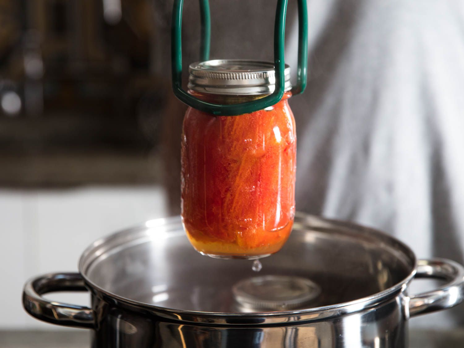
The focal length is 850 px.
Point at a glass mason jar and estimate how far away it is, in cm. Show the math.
Position in the image: (238, 163)
Opposite edges: (236, 60), (239, 257)
Size in pixels = √((239 − 236)² + (257 − 60)²) = 197 px
Actual size ≈ 14.3 cm
Depth = focal length × actual size ÷ size in pixels = 850 × 14.3 ÷ 197 = 61.7 cm
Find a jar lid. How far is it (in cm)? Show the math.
Position in the image: (235, 77)
Opposite edges: (189, 76), (289, 78)
Size in pixels = √((289 − 189)² + (78 − 76)²) = 100 px
Actual size ≈ 7.0 cm
Depth = focal length × actual size ÷ size in pixels = 850 × 7.0 ÷ 100 = 59.5 cm
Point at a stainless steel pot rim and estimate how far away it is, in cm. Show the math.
Position in the image: (247, 316)
Opposite edges: (83, 277), (408, 284)
Size in pixels = √((408 − 83)² + (284 − 277)²) = 325 px
Actual size ≈ 22.2 cm
Depth = focal length × actual size ÷ size in pixels = 850 × 22.2 ÷ 325 = 58.1 cm
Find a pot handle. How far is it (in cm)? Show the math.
Position in the image: (57, 308)
Opposite edges: (24, 285), (95, 320)
Size in pixels = √((95 − 24)² + (320 − 285)²) = 79 px
Actual size ≈ 6.0 cm
Depth = focal length × actual size ÷ size in pixels = 850 × 6.0 ÷ 79 = 64.6 cm
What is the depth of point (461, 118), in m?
0.951
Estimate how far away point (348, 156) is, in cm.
93.0
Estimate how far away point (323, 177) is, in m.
0.935
